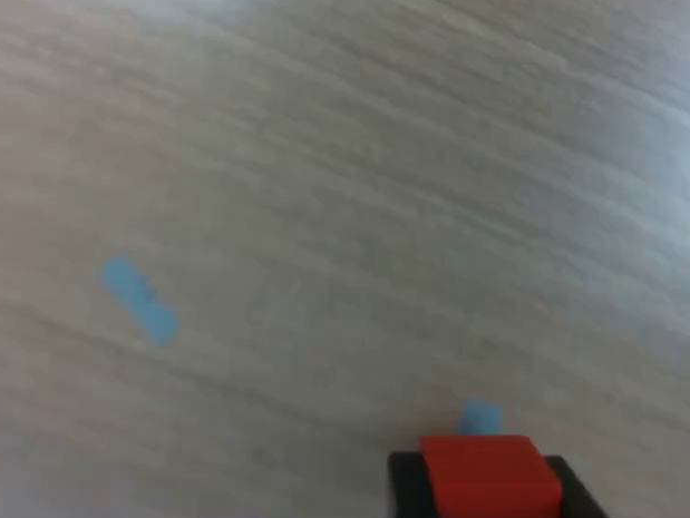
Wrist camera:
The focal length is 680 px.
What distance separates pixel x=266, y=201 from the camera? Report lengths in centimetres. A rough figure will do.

16 cm

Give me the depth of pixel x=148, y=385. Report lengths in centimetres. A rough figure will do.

17 cm

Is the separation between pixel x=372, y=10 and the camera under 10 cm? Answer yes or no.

no

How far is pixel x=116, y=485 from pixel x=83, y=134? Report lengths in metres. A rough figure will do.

0.09 m

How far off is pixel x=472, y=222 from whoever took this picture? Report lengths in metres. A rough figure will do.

0.17 m

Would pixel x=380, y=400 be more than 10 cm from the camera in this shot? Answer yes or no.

yes

